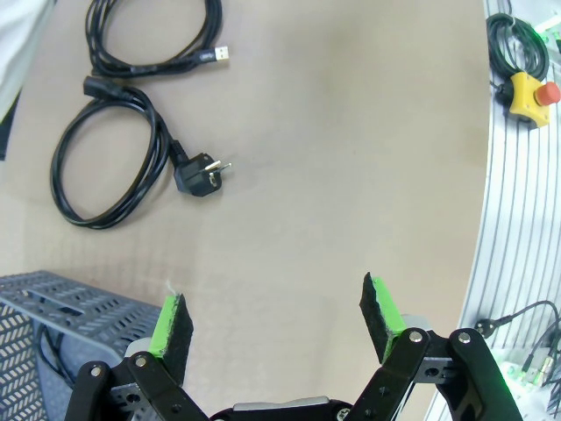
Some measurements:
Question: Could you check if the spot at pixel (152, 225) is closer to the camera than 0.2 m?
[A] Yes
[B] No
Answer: B

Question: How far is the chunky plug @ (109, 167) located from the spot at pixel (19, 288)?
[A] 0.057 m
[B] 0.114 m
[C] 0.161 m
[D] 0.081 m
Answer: C

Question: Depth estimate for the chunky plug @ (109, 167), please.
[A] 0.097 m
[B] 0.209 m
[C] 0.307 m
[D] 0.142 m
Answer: C

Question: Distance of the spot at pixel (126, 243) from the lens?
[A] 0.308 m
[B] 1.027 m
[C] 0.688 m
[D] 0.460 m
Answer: A

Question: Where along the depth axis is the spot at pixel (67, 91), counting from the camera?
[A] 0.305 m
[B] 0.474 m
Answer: A

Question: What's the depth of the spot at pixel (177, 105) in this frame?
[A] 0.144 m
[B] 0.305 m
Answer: B

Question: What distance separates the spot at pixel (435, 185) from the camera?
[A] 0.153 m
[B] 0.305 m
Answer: B

